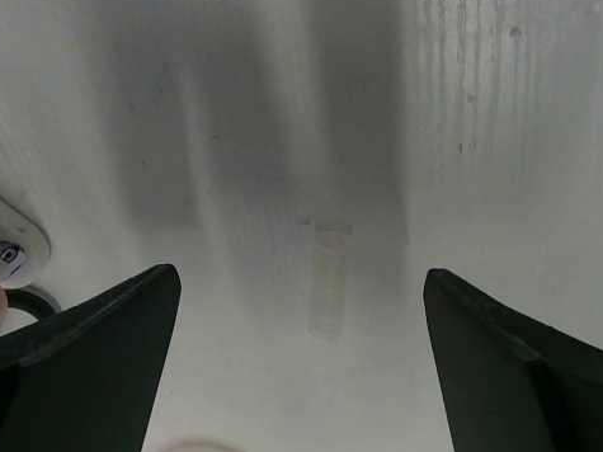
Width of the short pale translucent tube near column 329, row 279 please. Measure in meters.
0.011 metres.
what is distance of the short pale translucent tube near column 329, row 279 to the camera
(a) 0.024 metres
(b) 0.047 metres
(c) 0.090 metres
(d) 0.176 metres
(d)
